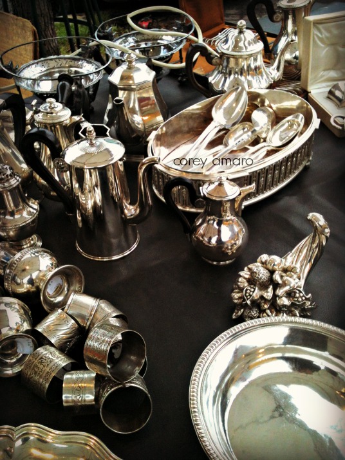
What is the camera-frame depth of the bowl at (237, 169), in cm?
87.0
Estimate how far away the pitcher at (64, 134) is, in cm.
85.4
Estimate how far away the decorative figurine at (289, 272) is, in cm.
67.1
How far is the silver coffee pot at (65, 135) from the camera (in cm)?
85.4
